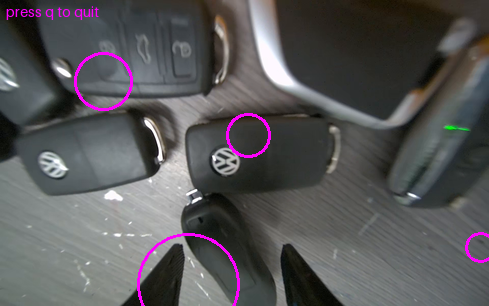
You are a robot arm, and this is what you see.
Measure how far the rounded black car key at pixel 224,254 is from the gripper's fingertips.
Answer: 0.011 meters
